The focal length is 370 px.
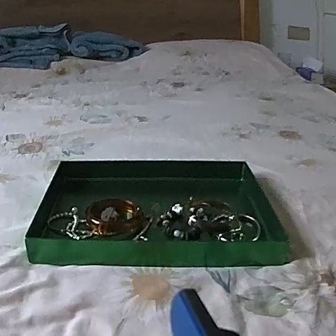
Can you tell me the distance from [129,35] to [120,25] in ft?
0.243

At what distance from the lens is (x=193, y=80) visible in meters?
1.383

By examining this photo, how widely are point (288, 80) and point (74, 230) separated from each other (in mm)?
1263

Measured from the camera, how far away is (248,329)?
0.319m

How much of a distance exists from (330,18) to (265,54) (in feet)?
2.595

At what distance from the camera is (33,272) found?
0.377m

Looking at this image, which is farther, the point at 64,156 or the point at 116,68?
the point at 116,68

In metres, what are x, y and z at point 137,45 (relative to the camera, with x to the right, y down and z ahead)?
(-0.122, -0.568, 1.663)

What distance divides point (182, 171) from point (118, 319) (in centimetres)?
31.1

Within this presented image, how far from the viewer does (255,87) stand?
51.23 inches

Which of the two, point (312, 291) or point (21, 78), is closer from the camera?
point (312, 291)

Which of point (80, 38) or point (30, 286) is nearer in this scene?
point (30, 286)

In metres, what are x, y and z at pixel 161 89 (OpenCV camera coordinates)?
(-0.017, -0.259, 1.231)

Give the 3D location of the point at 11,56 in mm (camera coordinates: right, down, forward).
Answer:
(-667, -505, 1489)

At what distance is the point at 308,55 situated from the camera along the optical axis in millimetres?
2263

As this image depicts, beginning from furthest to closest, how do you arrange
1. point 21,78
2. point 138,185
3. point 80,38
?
1. point 80,38
2. point 21,78
3. point 138,185

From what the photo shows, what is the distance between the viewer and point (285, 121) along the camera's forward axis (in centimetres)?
92.7

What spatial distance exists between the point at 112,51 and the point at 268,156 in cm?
113.5

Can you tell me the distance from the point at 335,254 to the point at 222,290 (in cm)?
16.6

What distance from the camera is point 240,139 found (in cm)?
78.0

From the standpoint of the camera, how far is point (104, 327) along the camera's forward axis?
1.030 feet

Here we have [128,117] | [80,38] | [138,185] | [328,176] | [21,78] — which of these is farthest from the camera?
[80,38]

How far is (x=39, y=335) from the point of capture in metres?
0.297
